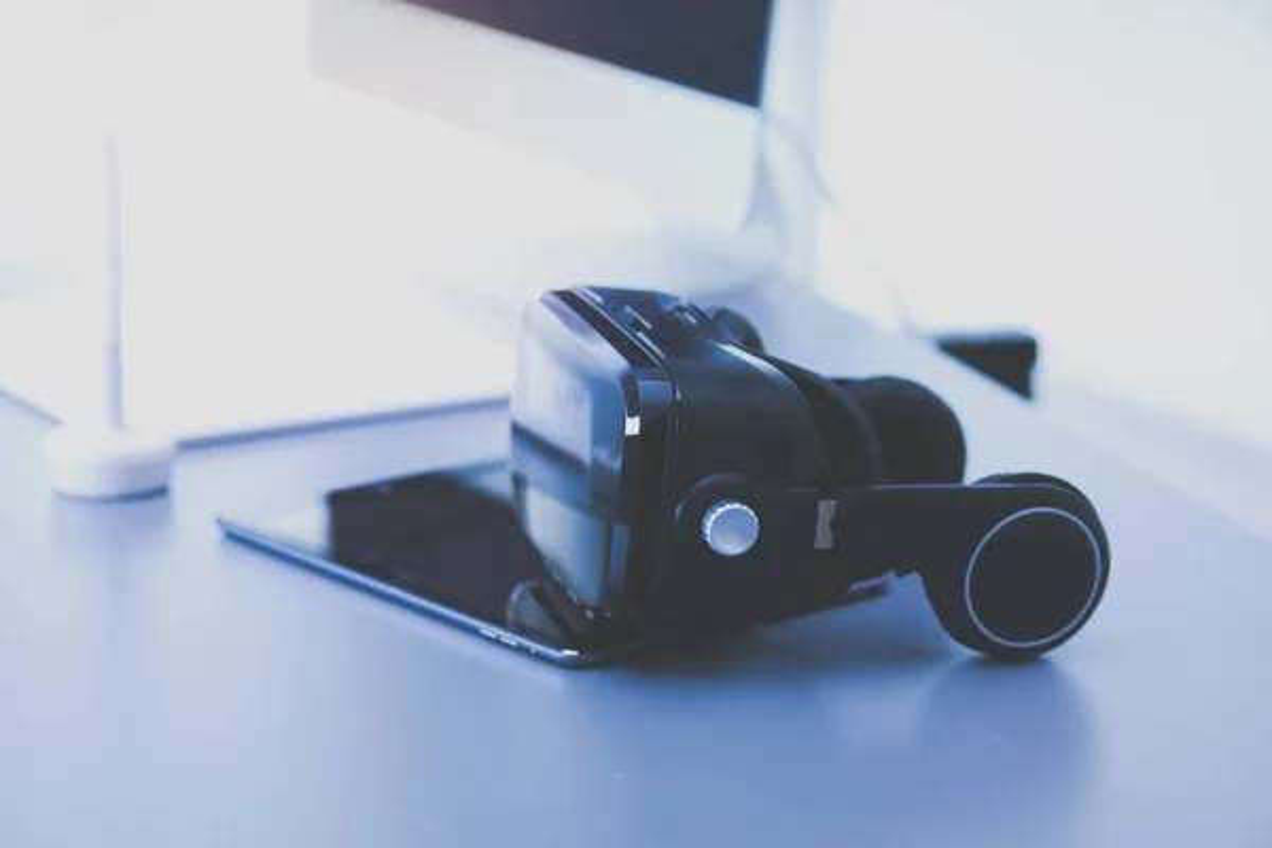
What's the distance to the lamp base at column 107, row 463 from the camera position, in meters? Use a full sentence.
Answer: Measured from the camera, the lamp base at column 107, row 463 is 1.152 m away.
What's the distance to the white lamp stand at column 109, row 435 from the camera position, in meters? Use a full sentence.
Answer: Measured from the camera, the white lamp stand at column 109, row 435 is 1.182 m away.
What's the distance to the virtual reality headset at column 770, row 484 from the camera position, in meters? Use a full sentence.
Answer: Measured from the camera, the virtual reality headset at column 770, row 484 is 0.956 m away.
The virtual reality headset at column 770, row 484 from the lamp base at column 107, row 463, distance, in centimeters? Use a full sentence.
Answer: As the crow flies, the virtual reality headset at column 770, row 484 to the lamp base at column 107, row 463 is 39.6 cm.
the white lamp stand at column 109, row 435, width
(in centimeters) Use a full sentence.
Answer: A grasp on the white lamp stand at column 109, row 435 requires a jaw opening of about 6.5 cm.
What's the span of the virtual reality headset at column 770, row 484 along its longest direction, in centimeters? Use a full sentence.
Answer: Measured along its longest side, the virtual reality headset at column 770, row 484 is about 28.1 cm.
